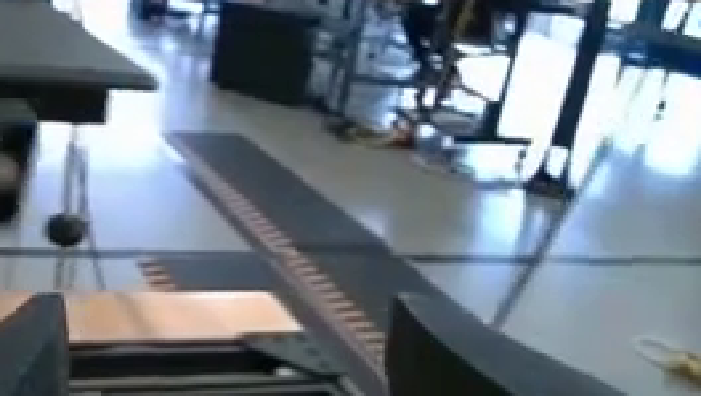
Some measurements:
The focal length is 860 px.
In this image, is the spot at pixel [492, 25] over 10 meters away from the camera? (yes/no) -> no
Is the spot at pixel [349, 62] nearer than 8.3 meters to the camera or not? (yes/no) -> yes
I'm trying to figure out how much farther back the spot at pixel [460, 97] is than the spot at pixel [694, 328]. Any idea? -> From the viewpoint, the spot at pixel [460, 97] is farther than the spot at pixel [694, 328] by approximately 1.78 meters.
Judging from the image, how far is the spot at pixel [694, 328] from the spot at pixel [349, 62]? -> From the spot at pixel [694, 328] to the spot at pixel [349, 62] it is 2.48 meters.
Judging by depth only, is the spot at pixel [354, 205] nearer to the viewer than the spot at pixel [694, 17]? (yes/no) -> yes
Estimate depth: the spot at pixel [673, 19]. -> The camera is separated from the spot at pixel [673, 19] by 4.50 meters.
